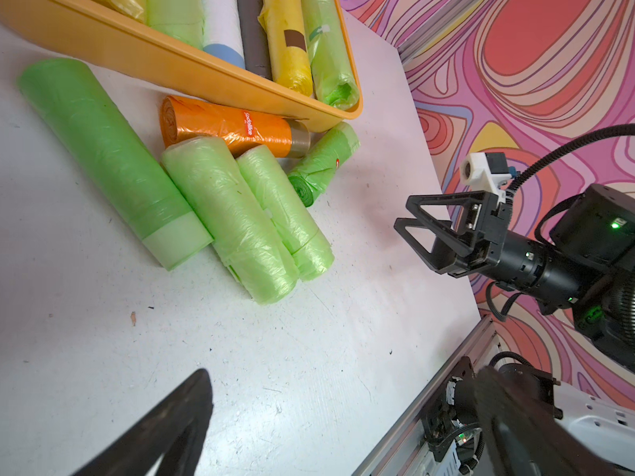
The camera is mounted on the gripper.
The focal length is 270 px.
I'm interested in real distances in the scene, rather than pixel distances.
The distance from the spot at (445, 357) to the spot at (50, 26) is 60 centimetres.
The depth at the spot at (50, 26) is 19 centimetres.
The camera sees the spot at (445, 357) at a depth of 47 centimetres.
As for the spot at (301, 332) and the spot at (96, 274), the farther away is the spot at (301, 332).
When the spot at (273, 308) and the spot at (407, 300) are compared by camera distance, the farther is the spot at (407, 300).
